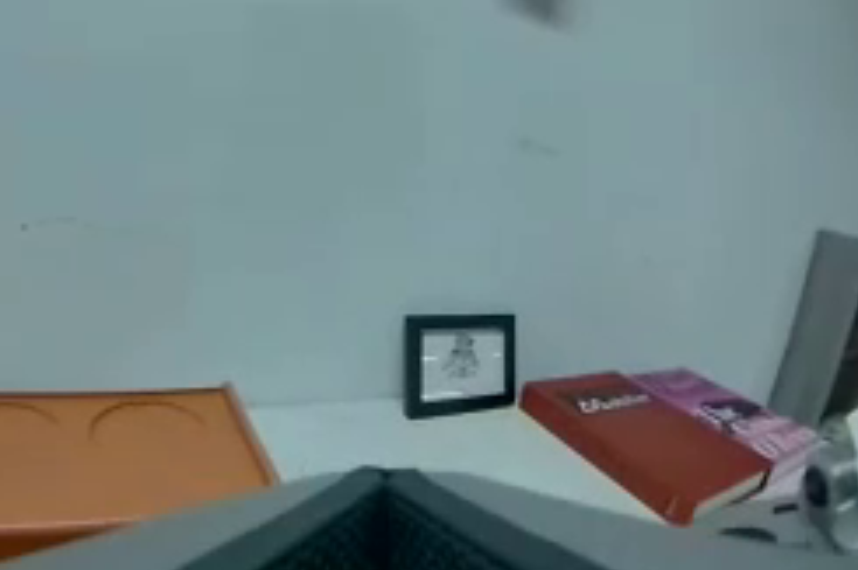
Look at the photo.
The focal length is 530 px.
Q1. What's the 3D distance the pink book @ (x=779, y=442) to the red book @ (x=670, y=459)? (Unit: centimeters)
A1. Just about 19.7 cm.

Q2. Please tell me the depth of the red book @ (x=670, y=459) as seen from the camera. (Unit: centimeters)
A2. 46.9 cm from the camera.

